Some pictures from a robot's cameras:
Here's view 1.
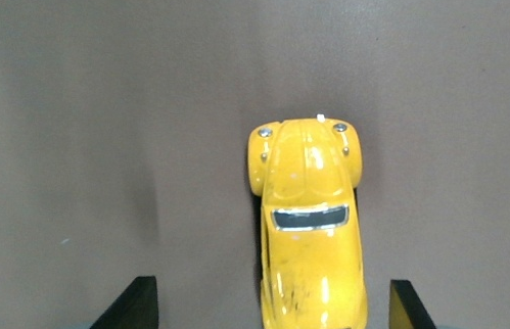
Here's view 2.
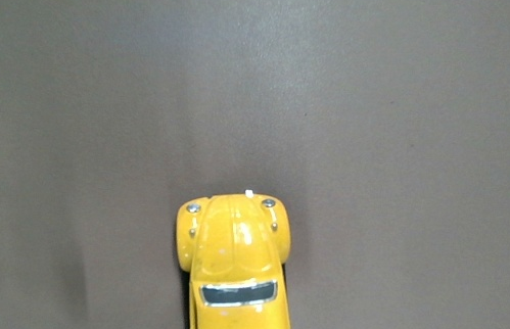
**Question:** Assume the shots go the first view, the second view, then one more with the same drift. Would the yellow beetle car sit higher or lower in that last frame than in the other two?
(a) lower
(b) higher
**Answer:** a

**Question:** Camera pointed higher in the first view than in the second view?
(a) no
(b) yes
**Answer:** a

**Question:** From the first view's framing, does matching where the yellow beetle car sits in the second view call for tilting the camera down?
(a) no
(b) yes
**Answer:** a

